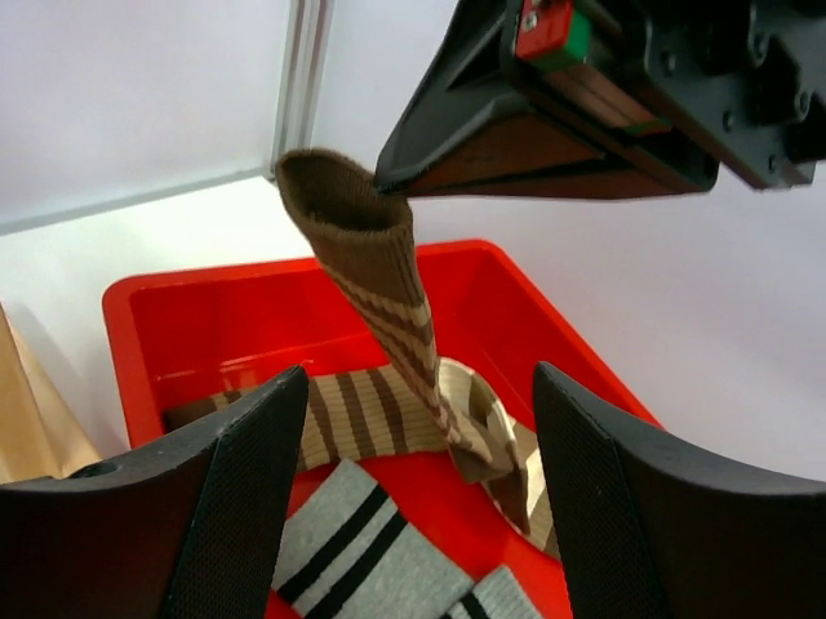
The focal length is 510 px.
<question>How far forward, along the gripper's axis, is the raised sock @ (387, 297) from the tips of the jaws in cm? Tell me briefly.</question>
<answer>2.0 cm more.</answer>
